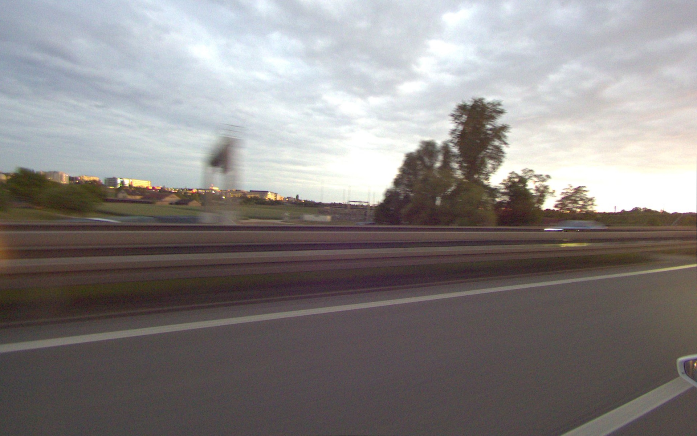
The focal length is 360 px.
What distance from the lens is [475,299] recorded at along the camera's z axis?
6987mm

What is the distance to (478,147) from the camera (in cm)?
7342

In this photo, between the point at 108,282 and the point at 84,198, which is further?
the point at 84,198

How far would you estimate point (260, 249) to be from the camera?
9.48 m

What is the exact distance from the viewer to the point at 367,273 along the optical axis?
8.00 metres

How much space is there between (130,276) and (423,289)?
5.49 meters

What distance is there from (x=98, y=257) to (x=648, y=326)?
1016 cm

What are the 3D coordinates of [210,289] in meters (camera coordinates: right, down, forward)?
(-2.58, 1.22, 6.57)

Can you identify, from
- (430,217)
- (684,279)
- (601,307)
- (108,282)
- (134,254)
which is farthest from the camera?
(430,217)

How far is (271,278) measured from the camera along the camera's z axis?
23.3 feet

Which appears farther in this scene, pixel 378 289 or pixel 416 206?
pixel 416 206

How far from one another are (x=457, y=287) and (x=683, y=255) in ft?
50.3

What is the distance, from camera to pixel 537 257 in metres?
10.5

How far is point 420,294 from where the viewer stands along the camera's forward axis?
24.2 feet

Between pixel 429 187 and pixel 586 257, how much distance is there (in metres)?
64.9

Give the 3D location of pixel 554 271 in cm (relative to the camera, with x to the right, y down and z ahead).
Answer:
(600, 144, 1055)

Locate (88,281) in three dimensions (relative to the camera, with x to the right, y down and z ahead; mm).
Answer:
(-3725, 828, 5058)

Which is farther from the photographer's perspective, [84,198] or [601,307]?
[84,198]

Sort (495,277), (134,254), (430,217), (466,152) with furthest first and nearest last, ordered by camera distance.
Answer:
(466,152) > (430,217) > (495,277) > (134,254)

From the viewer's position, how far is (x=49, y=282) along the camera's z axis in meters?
4.88

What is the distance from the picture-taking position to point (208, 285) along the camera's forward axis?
6.67 metres

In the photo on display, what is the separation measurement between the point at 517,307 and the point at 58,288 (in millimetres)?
7195

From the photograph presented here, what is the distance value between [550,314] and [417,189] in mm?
71642
